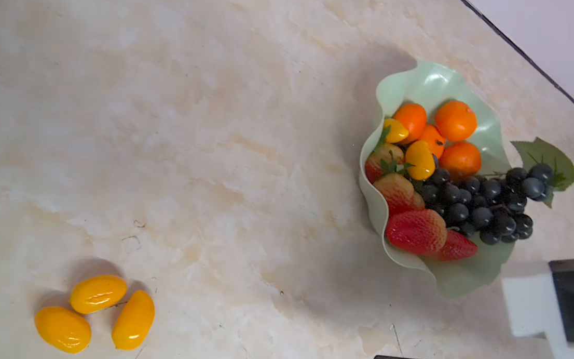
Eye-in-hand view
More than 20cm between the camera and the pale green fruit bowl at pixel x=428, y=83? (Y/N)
Y.
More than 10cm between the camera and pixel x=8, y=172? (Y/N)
Y.
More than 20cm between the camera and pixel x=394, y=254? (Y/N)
Y.
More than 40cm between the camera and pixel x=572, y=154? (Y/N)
Y.
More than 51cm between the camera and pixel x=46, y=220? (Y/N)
N.
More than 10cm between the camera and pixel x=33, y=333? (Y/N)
Y.
